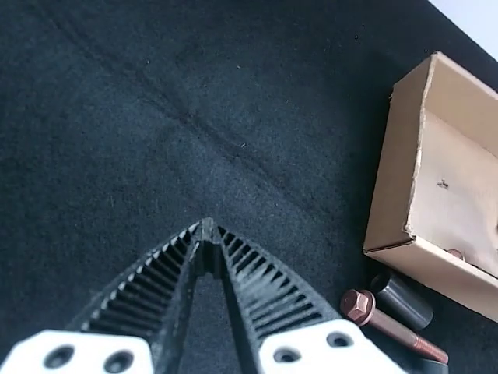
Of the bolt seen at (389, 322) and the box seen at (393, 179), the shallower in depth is the bolt.
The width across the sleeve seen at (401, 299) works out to 1.9 centimeters.
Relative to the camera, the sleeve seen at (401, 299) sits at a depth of 19.5 centimeters.
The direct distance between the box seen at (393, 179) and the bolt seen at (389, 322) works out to 8.5 centimeters.
